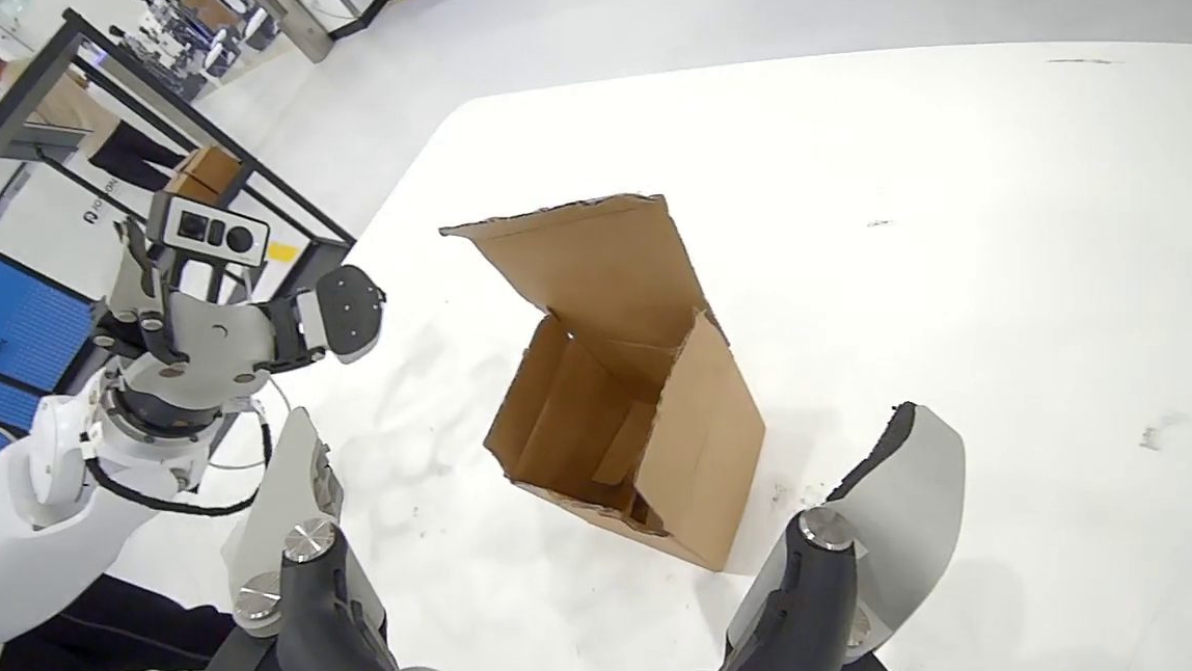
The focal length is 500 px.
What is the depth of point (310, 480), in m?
0.098
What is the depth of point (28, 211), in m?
3.092
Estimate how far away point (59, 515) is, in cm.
33.0
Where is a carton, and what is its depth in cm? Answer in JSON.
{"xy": [695, 430], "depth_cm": 19.6}
